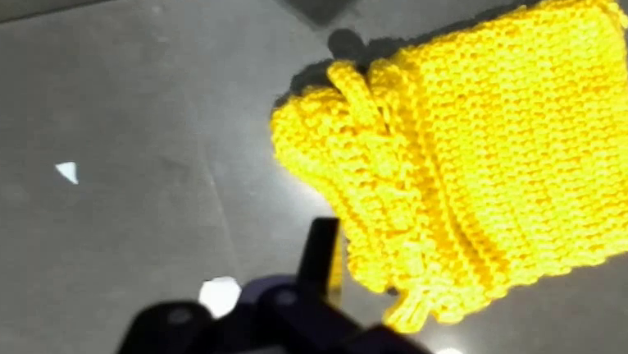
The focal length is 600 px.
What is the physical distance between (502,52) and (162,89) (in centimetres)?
20.6

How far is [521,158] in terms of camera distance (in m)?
0.359

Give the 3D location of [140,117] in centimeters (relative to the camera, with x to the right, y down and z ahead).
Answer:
(-10.4, -3.7, 38.6)

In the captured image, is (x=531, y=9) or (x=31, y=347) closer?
(x=531, y=9)

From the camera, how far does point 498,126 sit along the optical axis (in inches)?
13.97

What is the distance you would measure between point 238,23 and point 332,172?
0.342 feet

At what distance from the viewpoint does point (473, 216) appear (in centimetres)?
36.4

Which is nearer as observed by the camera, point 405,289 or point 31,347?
point 405,289

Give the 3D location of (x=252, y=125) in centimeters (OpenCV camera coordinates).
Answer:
(-3.7, -3.2, 38.4)

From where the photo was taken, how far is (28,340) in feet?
1.422

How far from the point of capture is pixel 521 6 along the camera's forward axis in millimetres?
354

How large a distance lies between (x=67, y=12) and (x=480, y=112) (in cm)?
24.7

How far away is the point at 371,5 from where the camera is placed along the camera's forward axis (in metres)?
0.360

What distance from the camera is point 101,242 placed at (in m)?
0.411

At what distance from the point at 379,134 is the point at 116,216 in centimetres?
18.3

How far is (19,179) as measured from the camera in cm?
40.1

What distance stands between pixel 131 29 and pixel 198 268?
6.16 inches

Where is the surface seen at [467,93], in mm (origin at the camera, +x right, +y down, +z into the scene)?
(92, -50, 350)

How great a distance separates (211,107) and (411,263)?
15.5 cm

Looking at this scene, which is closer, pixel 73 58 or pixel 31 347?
pixel 73 58

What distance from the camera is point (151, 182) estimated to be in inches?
15.66
